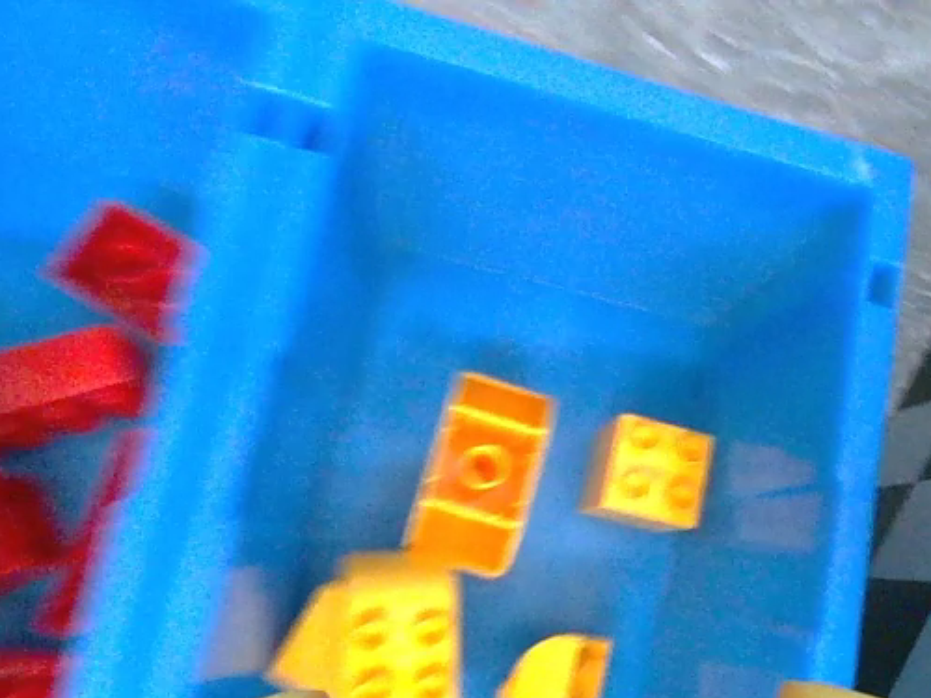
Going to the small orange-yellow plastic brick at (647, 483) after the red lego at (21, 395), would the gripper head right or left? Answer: right
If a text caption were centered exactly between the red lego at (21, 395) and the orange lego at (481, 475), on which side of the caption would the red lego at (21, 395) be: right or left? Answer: left
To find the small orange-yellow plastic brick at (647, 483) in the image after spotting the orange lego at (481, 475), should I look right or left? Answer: right
